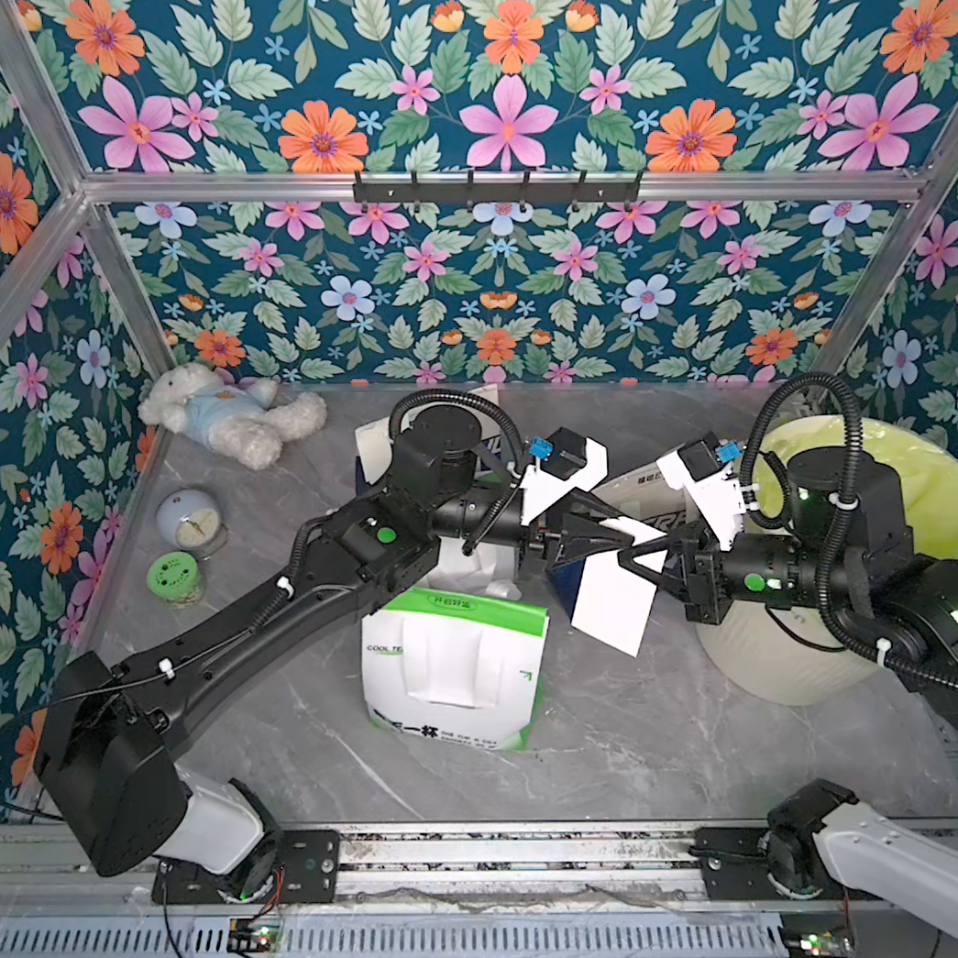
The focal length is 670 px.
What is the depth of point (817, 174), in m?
0.954
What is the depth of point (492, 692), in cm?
72.4
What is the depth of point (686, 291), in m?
1.114
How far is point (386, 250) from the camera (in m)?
1.055
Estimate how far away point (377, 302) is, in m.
1.131
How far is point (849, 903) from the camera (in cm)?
73.4
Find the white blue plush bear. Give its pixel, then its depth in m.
(235, 419), 1.068 m
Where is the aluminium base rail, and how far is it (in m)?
(403, 872), 0.762 m
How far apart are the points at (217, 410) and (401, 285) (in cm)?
35.9
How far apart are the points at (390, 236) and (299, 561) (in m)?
0.665
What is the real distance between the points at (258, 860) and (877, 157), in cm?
115.3
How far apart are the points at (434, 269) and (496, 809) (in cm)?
77.5
